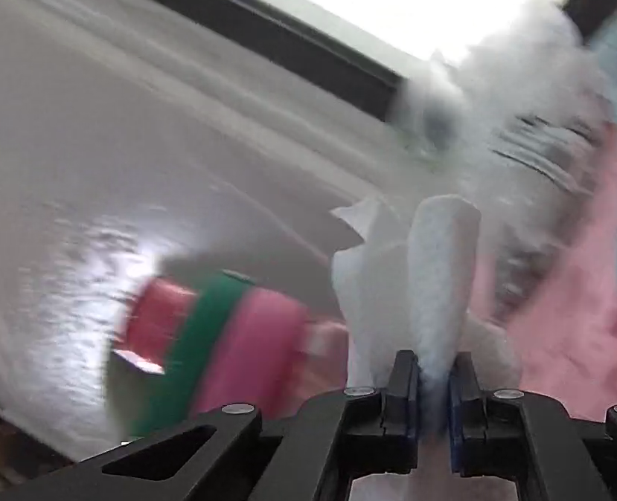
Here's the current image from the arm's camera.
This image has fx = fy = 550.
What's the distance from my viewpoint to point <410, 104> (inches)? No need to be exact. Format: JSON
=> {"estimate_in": 16}
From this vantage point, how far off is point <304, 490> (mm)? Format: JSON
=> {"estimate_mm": 67}
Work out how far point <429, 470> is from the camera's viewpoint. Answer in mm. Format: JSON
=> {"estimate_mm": 110}
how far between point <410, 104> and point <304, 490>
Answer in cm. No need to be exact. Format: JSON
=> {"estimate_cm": 36}
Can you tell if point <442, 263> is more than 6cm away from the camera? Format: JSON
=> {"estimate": true}
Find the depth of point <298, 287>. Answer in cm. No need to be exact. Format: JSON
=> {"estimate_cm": 67}
